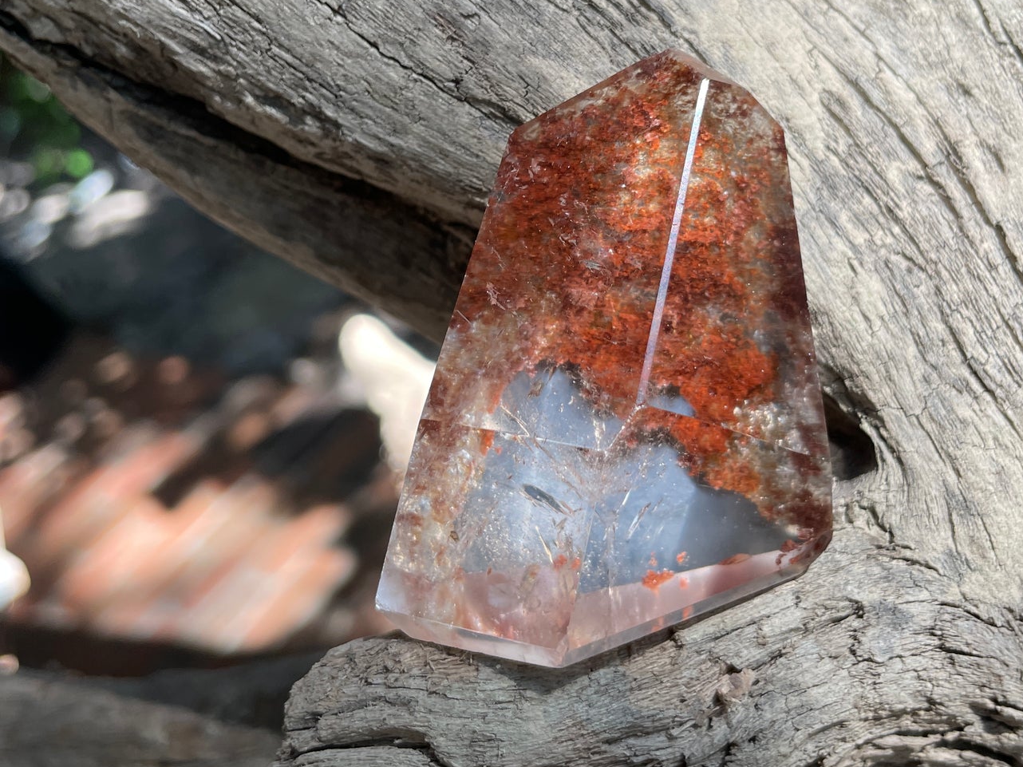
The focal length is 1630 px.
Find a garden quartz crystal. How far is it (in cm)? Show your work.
Location: (617, 384)
Edges: (539, 661), (709, 70)
Size in the image = sqrt((709 - 539)**2 + (661 - 70)**2) = 615 px
Physical size ~ 6.2 cm
Depth = focal length * physical size / size in the image = 1630 * 6.2 / 615 = 16.4 cm
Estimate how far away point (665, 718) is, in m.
0.155
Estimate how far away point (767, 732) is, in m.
0.156
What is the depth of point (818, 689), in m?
0.157
